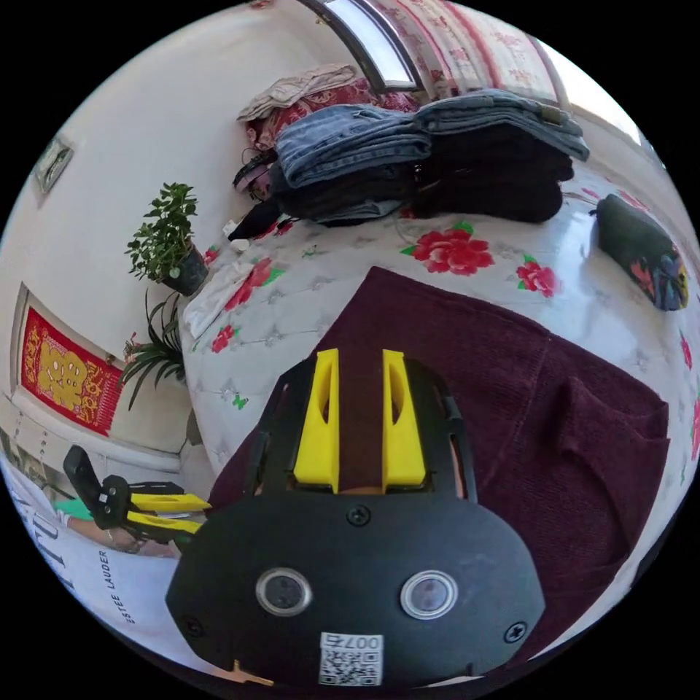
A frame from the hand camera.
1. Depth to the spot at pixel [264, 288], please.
0.497 m
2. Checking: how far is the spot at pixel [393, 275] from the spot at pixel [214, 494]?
0.476 m
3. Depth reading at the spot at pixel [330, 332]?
0.326 m
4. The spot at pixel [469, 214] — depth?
0.354 m
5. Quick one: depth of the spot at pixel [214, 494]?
0.249 m
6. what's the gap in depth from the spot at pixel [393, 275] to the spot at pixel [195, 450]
1.188 m
